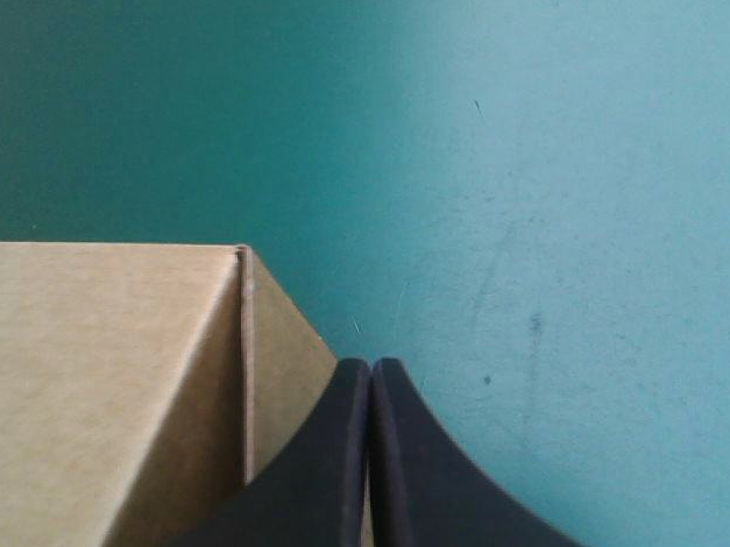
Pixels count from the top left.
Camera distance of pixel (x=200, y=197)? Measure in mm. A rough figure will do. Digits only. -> 386
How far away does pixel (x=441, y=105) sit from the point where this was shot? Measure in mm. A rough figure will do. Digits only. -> 364
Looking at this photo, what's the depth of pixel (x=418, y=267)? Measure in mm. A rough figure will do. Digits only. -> 327
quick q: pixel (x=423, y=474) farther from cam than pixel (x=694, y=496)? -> no
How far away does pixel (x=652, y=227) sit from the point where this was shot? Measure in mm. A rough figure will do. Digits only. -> 300
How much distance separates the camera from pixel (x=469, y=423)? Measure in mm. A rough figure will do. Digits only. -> 289
